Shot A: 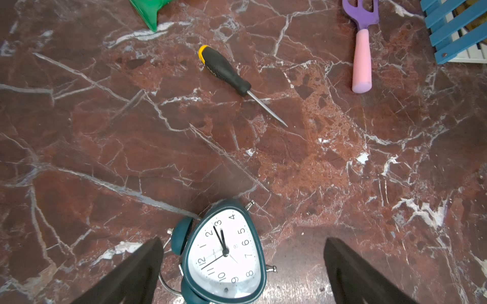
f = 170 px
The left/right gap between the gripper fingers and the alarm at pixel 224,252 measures 0.018 m left.
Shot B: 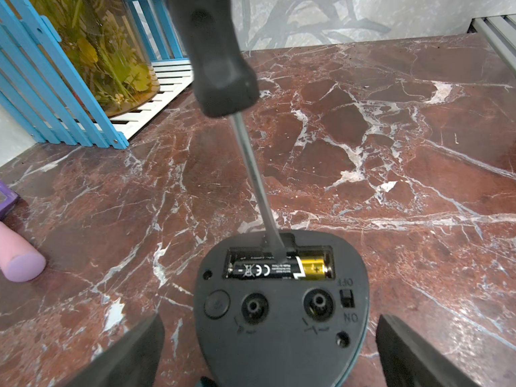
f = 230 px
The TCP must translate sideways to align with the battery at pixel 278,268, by 0.005 m right.
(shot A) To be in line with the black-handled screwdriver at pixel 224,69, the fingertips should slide 0.025 m left.
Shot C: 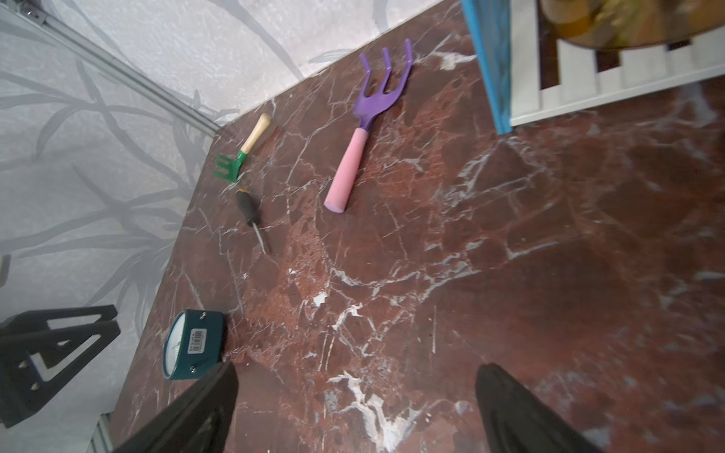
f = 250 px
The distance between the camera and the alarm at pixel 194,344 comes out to 0.350 m.
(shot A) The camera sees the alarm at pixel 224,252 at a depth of 0.167 m.
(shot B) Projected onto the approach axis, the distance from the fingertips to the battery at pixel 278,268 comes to 0.026 m.
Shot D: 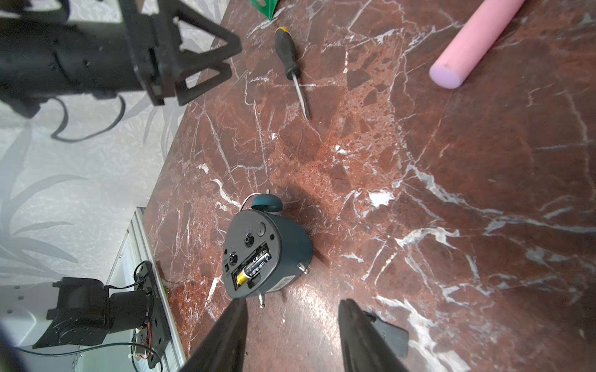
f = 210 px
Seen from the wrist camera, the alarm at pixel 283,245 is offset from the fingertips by 0.008 m left.
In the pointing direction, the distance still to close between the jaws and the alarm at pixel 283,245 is 0.083 m.
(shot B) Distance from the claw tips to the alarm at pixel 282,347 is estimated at 0.009 m.
